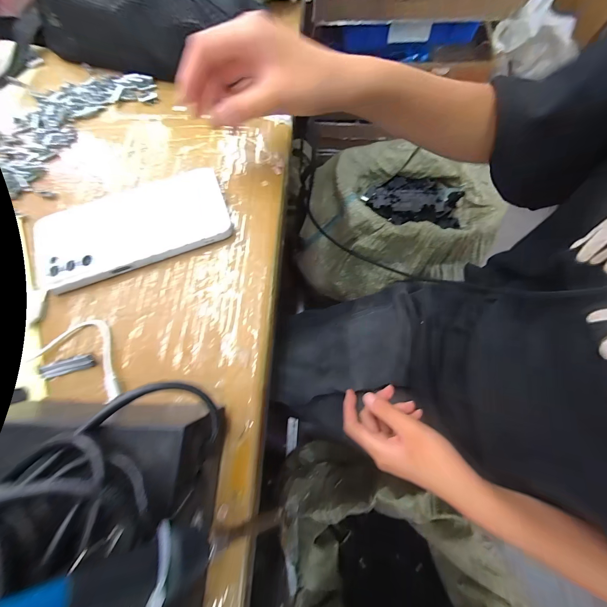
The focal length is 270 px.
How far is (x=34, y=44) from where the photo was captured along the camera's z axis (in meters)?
0.348

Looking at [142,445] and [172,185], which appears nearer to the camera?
[142,445]

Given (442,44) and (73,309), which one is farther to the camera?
(442,44)

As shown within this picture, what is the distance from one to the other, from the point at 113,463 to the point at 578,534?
33.9cm

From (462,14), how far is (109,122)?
0.795 meters

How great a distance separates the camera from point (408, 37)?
2.231 ft

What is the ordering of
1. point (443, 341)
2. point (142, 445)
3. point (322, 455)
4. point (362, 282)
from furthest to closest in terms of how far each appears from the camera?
point (322, 455) → point (362, 282) → point (443, 341) → point (142, 445)

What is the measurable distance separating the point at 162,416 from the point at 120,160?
0.879 feet

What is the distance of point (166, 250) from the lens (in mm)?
234

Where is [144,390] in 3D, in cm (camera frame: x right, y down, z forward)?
(-9.2, 5.0, 15.6)

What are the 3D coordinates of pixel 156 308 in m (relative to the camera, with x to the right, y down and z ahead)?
(-0.124, 0.004, 0.228)

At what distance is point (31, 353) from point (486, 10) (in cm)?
100.3

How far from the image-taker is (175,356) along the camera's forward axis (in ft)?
0.689

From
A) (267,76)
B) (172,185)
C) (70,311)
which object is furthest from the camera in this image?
(172,185)

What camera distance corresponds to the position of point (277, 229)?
0.839 ft

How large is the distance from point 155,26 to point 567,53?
1.648 meters

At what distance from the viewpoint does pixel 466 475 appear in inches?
8.96

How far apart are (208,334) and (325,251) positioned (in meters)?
0.393

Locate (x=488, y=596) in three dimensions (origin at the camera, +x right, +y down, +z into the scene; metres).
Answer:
(0.256, 0.405, 0.375)

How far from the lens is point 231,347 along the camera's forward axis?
0.215 m

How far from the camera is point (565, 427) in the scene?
229 millimetres

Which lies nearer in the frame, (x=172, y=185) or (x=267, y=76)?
(x=267, y=76)

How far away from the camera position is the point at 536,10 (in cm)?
102.0
